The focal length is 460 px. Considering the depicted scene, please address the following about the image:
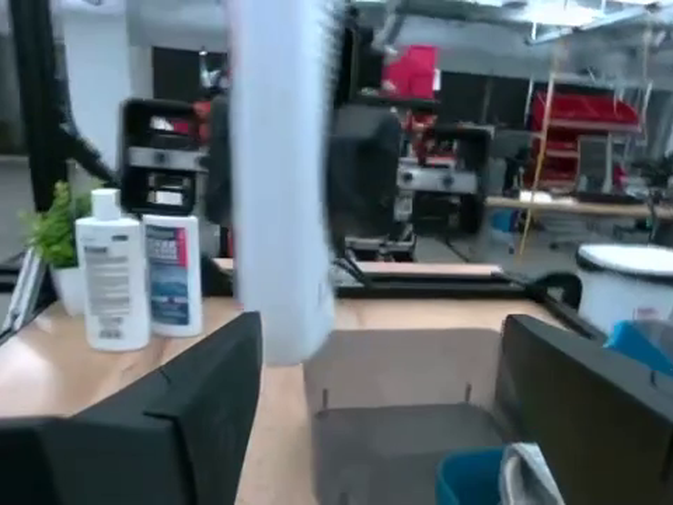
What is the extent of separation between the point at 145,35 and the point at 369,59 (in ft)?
16.634

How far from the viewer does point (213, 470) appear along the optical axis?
74mm

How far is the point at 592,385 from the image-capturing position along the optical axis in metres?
0.074

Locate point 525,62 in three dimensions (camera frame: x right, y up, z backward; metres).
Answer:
(1.966, 1.977, -4.685)

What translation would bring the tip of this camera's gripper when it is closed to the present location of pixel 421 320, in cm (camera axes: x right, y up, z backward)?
(10.7, -7.7, -53.4)

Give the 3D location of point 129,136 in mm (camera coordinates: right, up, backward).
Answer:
(-108, 61, -241)

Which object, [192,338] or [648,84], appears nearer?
[192,338]

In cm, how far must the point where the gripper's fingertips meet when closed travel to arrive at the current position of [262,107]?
7.8

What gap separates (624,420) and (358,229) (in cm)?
14.3

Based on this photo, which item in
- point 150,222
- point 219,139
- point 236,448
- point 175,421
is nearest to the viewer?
point 175,421

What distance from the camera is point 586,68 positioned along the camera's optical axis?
4590mm

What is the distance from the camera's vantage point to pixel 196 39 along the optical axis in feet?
14.785

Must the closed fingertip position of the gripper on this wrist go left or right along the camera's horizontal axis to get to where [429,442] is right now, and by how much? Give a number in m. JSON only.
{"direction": "right", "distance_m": 0.069}

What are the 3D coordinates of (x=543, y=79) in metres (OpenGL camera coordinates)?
(2.157, 1.803, -4.683)

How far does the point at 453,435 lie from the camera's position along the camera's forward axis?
407 mm

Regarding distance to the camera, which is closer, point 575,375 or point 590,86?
point 575,375

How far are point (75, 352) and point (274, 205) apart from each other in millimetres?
472

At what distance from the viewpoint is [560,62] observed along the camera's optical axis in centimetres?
462.2

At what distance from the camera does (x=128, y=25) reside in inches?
176.01

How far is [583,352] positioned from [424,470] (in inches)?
11.36

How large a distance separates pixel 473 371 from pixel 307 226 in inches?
13.94

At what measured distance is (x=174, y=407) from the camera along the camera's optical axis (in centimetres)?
6.3

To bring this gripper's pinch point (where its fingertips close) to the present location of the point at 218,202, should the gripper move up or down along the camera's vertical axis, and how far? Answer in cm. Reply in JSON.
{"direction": "up", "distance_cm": 4.2}

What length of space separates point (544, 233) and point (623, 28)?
2185mm

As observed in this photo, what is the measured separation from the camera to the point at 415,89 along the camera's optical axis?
216.4 cm

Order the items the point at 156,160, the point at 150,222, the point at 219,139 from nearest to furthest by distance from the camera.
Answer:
the point at 219,139 < the point at 156,160 < the point at 150,222
